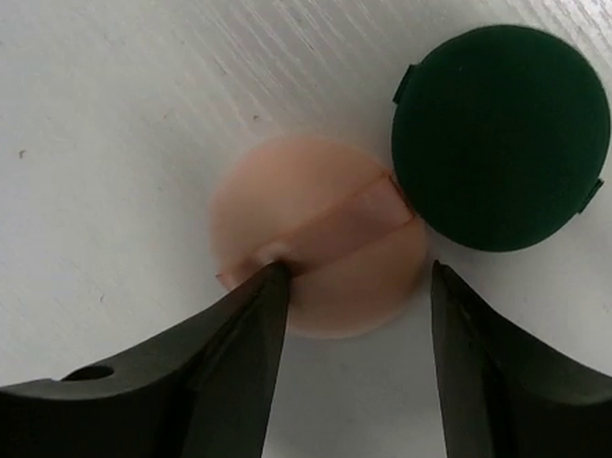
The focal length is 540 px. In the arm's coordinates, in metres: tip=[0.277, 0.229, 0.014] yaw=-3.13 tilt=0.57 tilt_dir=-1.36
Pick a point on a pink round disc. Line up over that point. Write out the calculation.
Pink round disc: at (306, 202)
Going straight down, the gripper lands at: (358, 277)
Offset right in the image ≈ -0.013 m
Offset up in the image ≈ 0.023 m
Image right, in the arm's axes = (cos(yaw), sin(yaw)) = (cos(-3.13), sin(-3.13)) = (-1.000, -0.012)
Image up, in the arm's axes = (-sin(yaw), cos(yaw)) = (0.012, -1.000)
Move = offset right · image right + offset up · image up = -0.013 · (-1.000, -0.012) + 0.023 · (0.012, -1.000) = (0.013, -0.023) m
New position = tip + move = (0.277, 0.229) + (0.013, -0.023) = (0.290, 0.206) m
Distance to move = √(0.013² + (-0.023)²) = 0.026 m
Lined up before the move (within 0.02 m)? 0.026 ≥ 0.02, so no
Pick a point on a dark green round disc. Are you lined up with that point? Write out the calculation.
Dark green round disc: at (501, 123)
Going straight down, the gripper lands at: (358, 277)
Offset right in the image ≈ 0.035 m
Offset up in the image ≈ 0.045 m
Image right, in the arm's axes = (cos(yaw), sin(yaw)) = (cos(-3.13), sin(-3.13)) = (-1.000, -0.012)
Image up, in the arm's axes = (-sin(yaw), cos(yaw)) = (0.012, -1.000)
Move = offset right · image right + offset up · image up = 0.035 · (-1.000, -0.012) + 0.045 · (0.012, -1.000) = (-0.034, -0.045) m
New position = tip + move = (0.277, 0.229) + (-0.034, -0.045) = (0.243, 0.184) m
Distance to move = √((-0.034)² + (-0.045)²) = 0.056 m
Lined up (within 0.02 m)? 0.056 ≥ 0.02, so no
